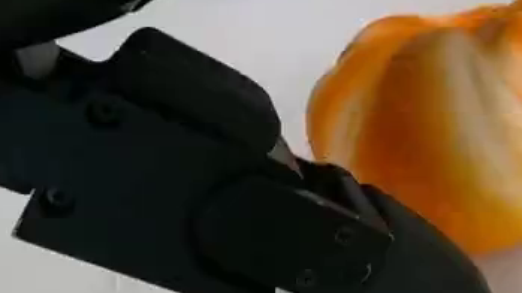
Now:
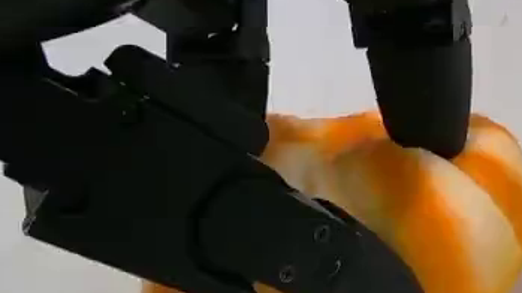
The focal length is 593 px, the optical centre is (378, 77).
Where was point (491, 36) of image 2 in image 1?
out of view
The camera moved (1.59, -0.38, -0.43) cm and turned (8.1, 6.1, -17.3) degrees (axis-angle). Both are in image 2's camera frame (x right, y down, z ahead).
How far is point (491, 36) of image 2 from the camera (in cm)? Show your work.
Match in image 1: out of view, so can't triangulate
Depth by eye ≈ 33.2 cm
